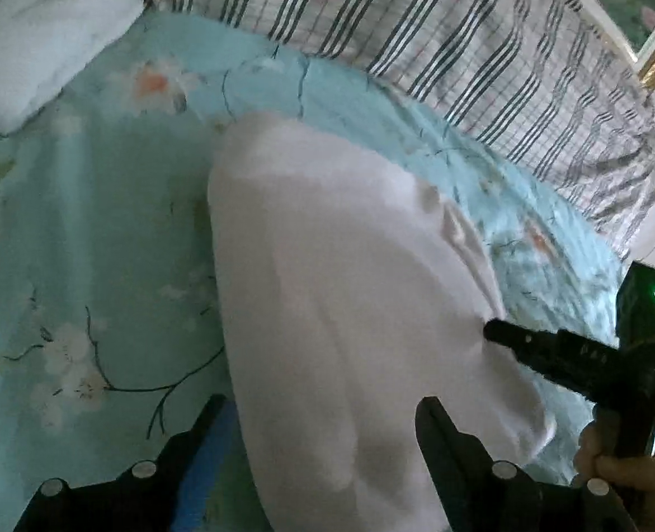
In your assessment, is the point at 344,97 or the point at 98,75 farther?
the point at 344,97

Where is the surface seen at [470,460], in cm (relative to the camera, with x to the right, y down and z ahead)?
(3.8, 4.9, 7.4)

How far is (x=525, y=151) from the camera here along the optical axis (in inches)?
22.56

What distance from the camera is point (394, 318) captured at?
0.636 ft

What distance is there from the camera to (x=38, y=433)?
0.104 meters

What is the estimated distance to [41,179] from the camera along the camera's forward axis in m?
0.181

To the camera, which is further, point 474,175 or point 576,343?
point 474,175

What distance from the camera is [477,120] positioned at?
52.8 centimetres

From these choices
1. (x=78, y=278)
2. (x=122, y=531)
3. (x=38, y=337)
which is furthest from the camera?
(x=78, y=278)

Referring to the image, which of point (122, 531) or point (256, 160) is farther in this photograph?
point (256, 160)

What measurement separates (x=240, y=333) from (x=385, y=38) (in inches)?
18.62

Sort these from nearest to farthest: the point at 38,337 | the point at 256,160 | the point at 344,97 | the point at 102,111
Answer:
the point at 38,337 → the point at 256,160 → the point at 102,111 → the point at 344,97

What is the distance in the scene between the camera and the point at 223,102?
327mm

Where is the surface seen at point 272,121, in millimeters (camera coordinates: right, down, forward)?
(-38, -104, 229)

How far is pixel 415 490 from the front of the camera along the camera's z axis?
0.128 meters

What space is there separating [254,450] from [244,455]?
0.029 metres

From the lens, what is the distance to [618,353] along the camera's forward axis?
0.156 m

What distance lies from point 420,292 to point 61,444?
8.85 inches

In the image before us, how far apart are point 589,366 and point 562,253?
44.6cm

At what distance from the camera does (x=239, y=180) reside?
0.195 meters

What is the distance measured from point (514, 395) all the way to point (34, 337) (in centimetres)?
31.5

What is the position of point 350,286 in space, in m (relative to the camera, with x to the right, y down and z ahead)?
(0.013, 0.011, 0.188)

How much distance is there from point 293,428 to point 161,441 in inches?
2.69
